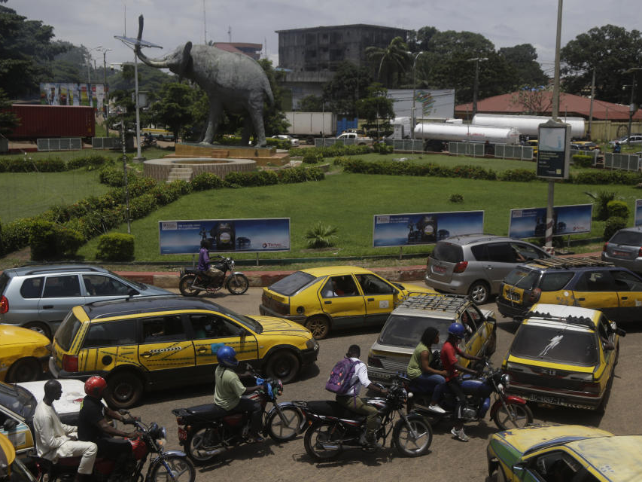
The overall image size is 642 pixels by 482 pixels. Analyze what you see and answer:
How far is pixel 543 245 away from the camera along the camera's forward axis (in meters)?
21.4

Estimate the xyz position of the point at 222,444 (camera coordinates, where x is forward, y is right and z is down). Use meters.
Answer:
(7.67, -1.15, 2.38)

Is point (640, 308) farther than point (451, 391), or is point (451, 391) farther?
point (640, 308)

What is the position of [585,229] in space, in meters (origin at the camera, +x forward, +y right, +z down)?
(22.15, 8.81, -0.39)

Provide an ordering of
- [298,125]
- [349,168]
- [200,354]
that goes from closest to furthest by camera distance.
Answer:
[200,354] → [349,168] → [298,125]

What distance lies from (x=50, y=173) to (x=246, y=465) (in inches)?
1394

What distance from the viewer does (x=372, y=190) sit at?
3281 centimetres

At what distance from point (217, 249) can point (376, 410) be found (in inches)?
443

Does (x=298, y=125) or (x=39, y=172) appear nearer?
(x=39, y=172)

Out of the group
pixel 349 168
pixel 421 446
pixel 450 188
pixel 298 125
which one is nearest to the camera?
pixel 421 446

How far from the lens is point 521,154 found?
159 ft

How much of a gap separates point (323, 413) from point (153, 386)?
309cm

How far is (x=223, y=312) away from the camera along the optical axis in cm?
1019

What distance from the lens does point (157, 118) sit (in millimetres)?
54332

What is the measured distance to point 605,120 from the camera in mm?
77999

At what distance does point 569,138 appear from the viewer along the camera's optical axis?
19.4m

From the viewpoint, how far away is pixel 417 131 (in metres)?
60.8

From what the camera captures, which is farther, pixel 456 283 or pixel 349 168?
pixel 349 168

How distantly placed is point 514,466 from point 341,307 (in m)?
7.06

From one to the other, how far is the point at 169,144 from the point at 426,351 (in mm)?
61902

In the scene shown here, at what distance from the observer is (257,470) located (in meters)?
7.65

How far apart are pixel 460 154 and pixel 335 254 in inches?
1443

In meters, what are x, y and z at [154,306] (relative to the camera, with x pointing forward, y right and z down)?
(9.73, -2.47, 0.97)
